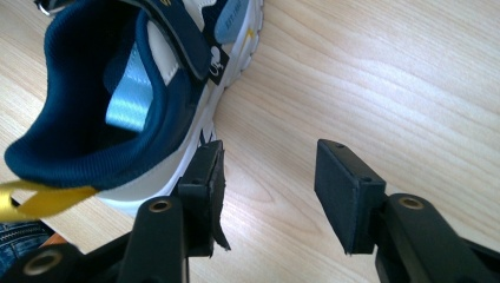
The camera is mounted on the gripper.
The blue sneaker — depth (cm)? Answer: ~14.2 cm.
